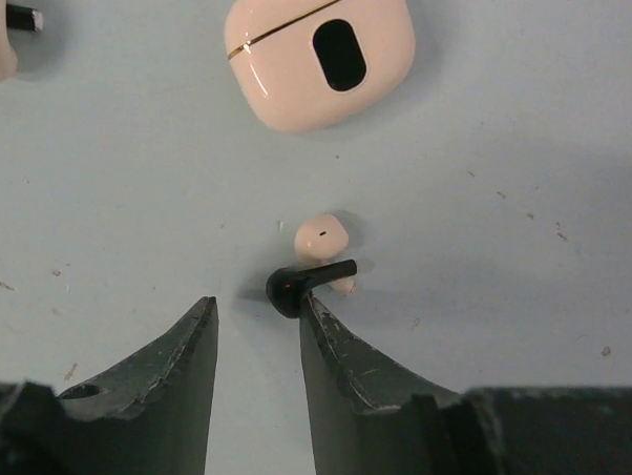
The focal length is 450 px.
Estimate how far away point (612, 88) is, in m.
0.16
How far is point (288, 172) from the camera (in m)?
0.15
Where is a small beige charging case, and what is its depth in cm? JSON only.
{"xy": [319, 52], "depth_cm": 12.4}
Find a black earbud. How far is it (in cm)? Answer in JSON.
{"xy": [291, 283], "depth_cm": 15.2}
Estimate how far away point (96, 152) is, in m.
0.14
